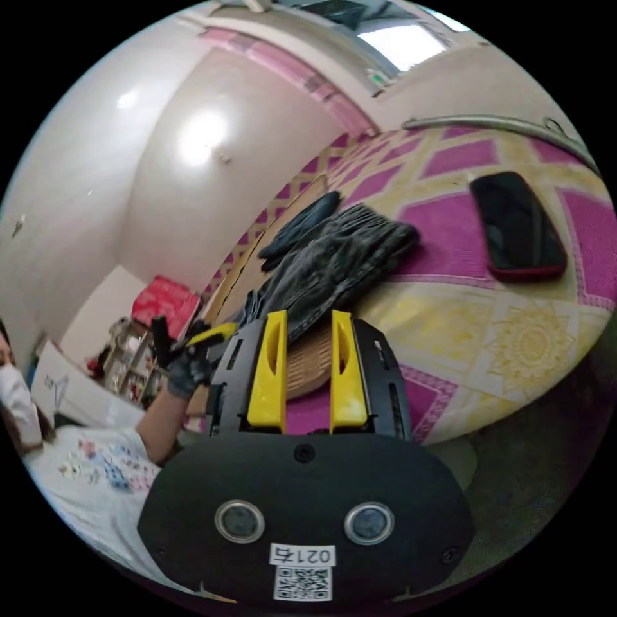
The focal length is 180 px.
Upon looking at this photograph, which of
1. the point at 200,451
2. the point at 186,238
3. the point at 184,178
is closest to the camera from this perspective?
the point at 200,451

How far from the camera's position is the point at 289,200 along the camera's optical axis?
5.944 feet

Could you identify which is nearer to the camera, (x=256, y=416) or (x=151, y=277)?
(x=256, y=416)

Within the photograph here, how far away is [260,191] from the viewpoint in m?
1.769

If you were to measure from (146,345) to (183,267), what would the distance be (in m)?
1.478

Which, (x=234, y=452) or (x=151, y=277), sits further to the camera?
(x=151, y=277)

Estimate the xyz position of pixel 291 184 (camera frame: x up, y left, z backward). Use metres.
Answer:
(1.402, 0.185, -1.680)

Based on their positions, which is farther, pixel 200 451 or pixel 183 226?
pixel 183 226

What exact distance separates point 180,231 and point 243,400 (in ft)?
9.584

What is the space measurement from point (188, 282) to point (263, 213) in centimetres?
186.1

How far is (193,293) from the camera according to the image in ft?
9.546

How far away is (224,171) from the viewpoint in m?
1.552

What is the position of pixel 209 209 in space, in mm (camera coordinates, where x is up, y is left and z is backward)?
(1324, 1253, -1876)

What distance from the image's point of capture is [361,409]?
0.206ft

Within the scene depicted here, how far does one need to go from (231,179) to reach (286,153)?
70.2cm

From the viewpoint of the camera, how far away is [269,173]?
1.609m

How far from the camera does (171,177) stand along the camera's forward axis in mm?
1461

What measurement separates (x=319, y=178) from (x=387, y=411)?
6.570 feet

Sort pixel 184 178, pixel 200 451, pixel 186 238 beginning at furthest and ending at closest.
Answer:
pixel 186 238
pixel 184 178
pixel 200 451

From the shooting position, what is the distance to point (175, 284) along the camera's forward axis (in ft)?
8.891

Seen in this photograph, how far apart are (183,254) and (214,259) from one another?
55.4 cm

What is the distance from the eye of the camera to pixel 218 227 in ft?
6.793

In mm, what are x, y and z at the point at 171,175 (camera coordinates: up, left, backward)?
(1711, 1691, -1444)
